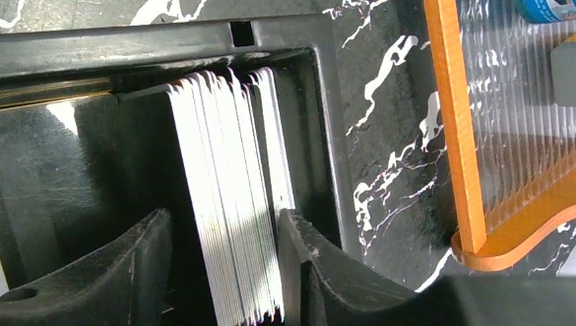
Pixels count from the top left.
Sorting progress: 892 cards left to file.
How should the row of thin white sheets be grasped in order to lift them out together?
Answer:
They should be squeezed gently from both outer faces and lifted straight up so that none slips or bends.
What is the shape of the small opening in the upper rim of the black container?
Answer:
Roughly square
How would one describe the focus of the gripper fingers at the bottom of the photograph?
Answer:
Somewhat blurred
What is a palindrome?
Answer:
A palindrome is a word or phrase that reads the same forwards and backwards.
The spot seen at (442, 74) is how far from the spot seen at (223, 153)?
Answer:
17.0 centimetres.
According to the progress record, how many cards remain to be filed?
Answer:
892 cards
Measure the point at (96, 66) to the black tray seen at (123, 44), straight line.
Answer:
0.8 centimetres.
